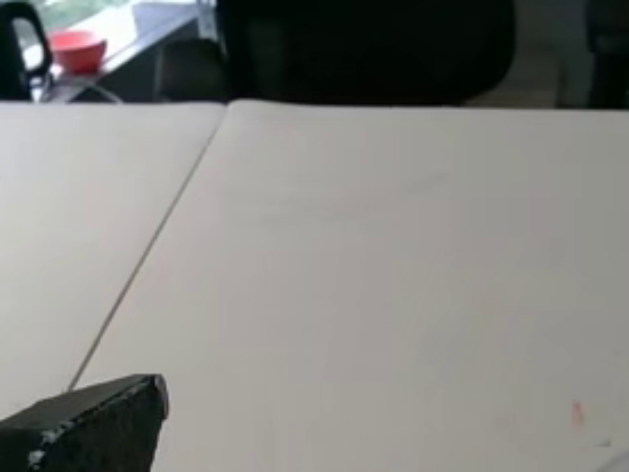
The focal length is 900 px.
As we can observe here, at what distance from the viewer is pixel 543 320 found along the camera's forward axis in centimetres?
41.8

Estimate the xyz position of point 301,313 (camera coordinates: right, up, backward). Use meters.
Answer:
(-0.005, -0.038, -0.435)

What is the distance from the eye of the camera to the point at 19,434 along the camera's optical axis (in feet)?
0.252

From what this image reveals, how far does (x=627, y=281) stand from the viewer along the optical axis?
17.42 inches

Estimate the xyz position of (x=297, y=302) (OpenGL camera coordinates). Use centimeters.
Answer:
(-0.8, -3.3, -44.6)

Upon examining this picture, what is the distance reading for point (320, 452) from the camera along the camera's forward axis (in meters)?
0.345

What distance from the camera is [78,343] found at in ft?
1.386

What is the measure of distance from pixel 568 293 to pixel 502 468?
0.134 metres

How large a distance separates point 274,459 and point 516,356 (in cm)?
12.1

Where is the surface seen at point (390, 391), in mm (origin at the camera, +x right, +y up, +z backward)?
(33, -66, -377)

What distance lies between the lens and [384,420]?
36.0 centimetres

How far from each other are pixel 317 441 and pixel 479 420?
0.066 metres

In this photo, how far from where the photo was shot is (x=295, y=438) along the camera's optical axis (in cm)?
35.3

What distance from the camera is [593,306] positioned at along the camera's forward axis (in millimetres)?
425

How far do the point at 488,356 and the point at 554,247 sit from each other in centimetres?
10.8

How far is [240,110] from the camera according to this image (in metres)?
0.674

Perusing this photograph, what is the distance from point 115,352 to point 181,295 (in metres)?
0.052
